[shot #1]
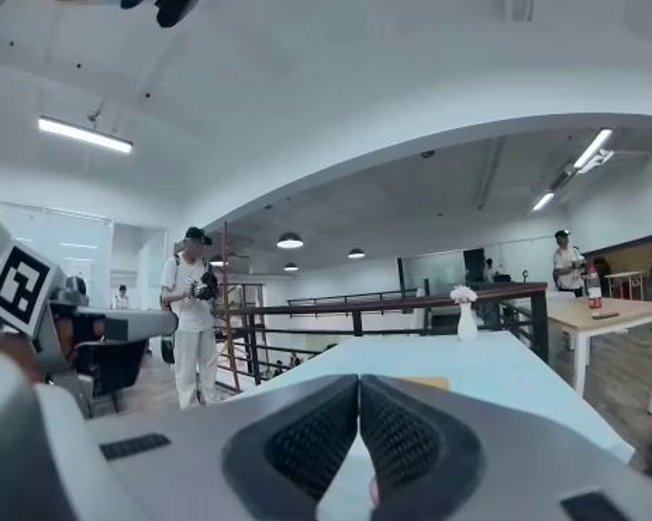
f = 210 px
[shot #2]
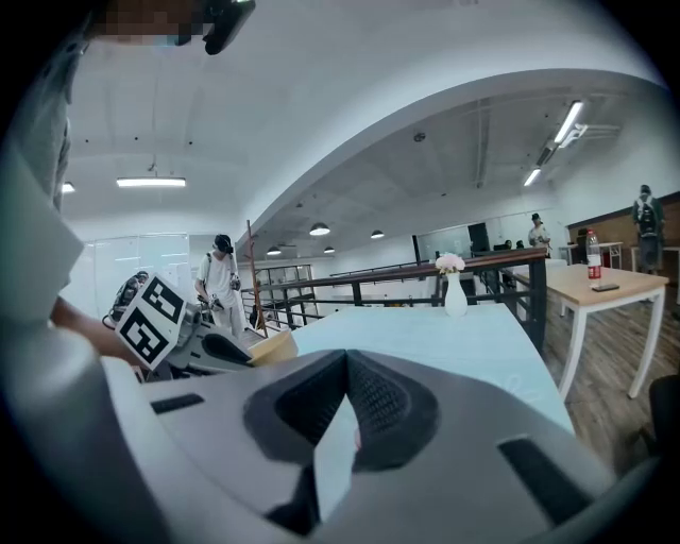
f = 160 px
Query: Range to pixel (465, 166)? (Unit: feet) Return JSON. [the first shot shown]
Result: {"value_ft": 12.5}
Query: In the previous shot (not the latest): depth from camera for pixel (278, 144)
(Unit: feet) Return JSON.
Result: {"value_ft": 7.4}
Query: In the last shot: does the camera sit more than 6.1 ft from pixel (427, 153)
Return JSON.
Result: {"value": true}
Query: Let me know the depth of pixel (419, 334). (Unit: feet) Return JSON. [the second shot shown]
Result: {"value_ft": 1.9}
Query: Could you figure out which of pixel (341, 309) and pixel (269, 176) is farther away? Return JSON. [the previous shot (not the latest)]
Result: {"value": "pixel (269, 176)"}
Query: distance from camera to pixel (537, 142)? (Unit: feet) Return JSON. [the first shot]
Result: {"value_ft": 8.2}
